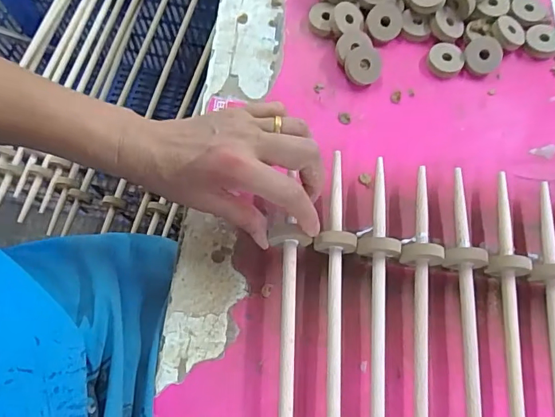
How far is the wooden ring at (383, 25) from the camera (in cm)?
44.8
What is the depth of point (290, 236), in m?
0.351
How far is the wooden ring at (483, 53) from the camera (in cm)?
43.9
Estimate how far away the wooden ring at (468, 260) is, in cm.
36.8
